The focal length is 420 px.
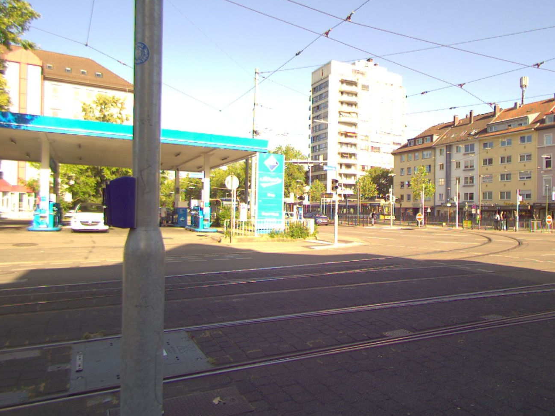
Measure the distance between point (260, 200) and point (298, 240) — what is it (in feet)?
9.31

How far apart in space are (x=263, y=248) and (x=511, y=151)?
61029 millimetres

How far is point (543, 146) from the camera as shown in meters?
57.9

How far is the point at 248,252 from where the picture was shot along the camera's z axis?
14.2 m

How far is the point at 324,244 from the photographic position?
17252 millimetres

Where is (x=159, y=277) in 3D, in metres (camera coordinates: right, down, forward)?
(-2.24, 1.29, 8.39)

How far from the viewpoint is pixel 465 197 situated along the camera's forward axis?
71.2 meters

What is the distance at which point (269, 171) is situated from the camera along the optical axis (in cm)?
2007

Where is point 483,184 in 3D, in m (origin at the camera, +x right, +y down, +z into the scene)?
(34.87, -3.80, 67.72)

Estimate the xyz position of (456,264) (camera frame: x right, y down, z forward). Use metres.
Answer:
(4.53, 1.39, 10.18)

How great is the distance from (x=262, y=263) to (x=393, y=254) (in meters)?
4.29

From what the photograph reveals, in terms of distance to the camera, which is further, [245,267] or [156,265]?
[156,265]

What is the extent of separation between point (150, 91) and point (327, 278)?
264 inches

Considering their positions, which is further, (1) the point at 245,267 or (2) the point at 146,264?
(2) the point at 146,264

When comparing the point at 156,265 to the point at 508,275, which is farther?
the point at 156,265

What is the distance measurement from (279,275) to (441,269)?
3.86m

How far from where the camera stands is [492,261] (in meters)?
10.9

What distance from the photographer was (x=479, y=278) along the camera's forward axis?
789cm

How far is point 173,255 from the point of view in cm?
1357

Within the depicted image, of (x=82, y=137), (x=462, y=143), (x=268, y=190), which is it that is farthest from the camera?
(x=462, y=143)

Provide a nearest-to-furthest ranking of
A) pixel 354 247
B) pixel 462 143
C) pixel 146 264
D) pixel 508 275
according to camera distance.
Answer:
pixel 508 275 → pixel 146 264 → pixel 354 247 → pixel 462 143

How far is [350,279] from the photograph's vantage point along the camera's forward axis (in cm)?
802

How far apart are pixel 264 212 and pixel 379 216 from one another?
32.5m
